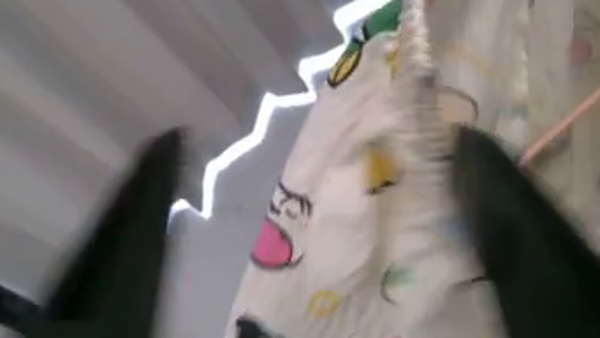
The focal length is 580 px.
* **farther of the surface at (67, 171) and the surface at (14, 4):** the surface at (67, 171)
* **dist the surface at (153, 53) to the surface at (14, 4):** 0.34 m
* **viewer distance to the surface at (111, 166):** 1.41 m
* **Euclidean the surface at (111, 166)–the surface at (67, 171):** 0.11 m
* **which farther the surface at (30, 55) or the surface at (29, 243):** the surface at (29, 243)
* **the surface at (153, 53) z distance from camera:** 1.35 m
